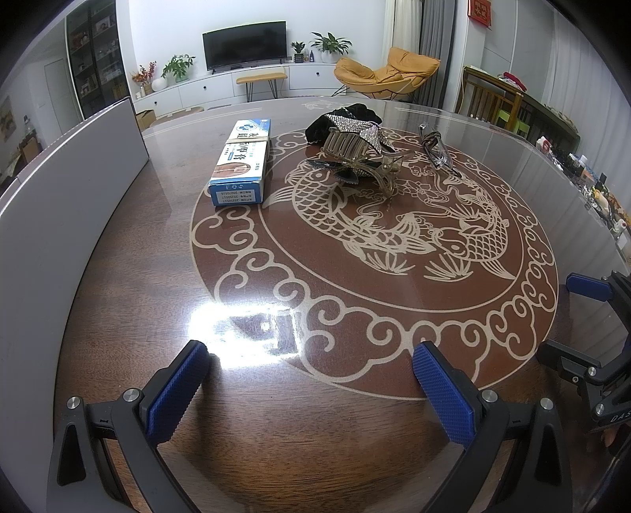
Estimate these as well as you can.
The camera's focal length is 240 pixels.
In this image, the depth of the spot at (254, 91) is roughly 199 cm.
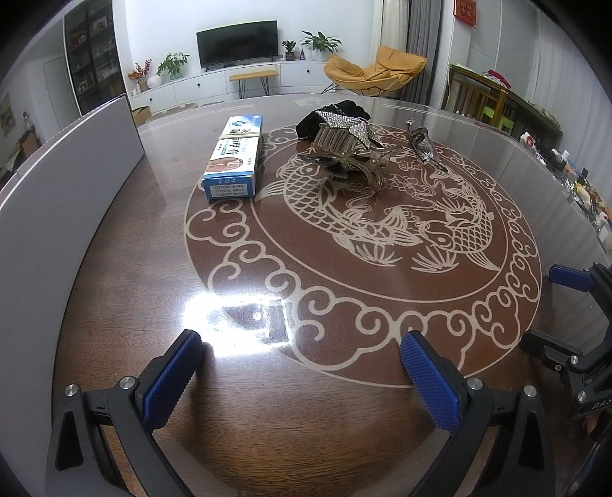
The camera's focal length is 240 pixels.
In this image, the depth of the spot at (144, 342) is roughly 11 cm.
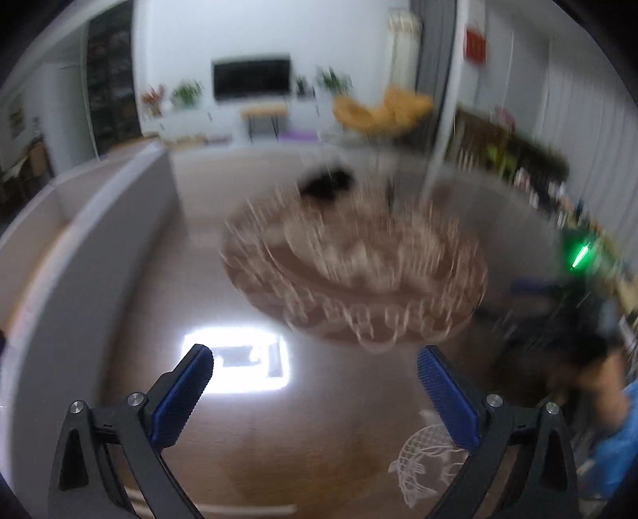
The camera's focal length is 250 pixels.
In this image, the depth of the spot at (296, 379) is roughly 18 cm.
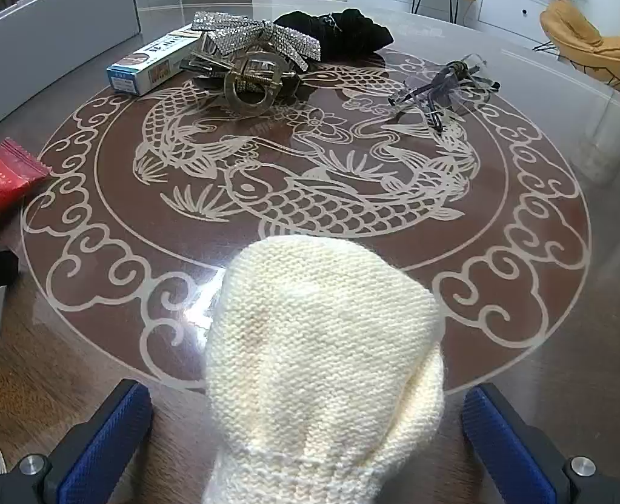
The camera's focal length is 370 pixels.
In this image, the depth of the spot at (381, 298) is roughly 8 cm.
